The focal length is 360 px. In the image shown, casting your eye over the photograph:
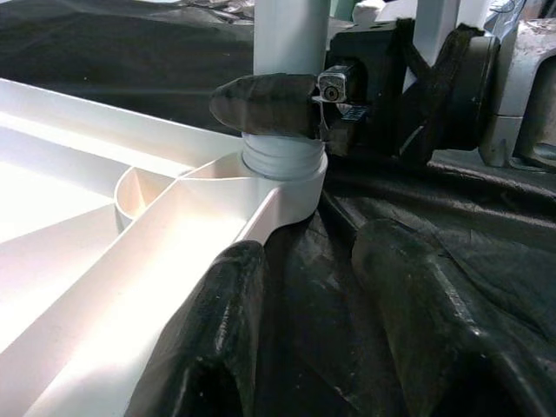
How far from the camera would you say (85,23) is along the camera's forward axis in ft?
1.25

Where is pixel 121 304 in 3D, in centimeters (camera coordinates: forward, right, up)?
(13.9, -6.4, -3.7)

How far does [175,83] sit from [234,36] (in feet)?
0.32

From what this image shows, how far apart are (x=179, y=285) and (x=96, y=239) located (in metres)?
0.05

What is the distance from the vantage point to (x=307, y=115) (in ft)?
0.46

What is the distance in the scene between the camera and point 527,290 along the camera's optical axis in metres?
0.15

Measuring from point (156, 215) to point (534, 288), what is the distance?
17.6 cm

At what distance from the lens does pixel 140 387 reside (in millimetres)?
57

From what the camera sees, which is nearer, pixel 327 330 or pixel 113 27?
pixel 327 330

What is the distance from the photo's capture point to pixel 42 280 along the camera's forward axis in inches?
5.69

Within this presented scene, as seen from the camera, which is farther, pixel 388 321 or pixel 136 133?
pixel 136 133

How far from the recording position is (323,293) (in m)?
0.15

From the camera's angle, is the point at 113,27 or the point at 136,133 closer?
the point at 136,133

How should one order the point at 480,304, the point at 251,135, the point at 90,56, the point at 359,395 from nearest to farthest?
the point at 480,304, the point at 359,395, the point at 251,135, the point at 90,56

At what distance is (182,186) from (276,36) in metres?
0.08

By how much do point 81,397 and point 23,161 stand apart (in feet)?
0.53

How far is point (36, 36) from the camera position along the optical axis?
0.35 m

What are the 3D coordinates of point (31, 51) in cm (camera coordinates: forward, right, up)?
(32.8, -23.9, 15.6)

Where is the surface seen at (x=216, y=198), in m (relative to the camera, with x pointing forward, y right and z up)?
(0.173, -0.031, 0.007)

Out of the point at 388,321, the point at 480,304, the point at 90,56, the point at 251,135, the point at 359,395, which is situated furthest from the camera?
the point at 90,56

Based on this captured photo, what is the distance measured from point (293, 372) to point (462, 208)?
0.442 feet

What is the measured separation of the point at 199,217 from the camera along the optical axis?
176 mm

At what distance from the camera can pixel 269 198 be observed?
0.16 m
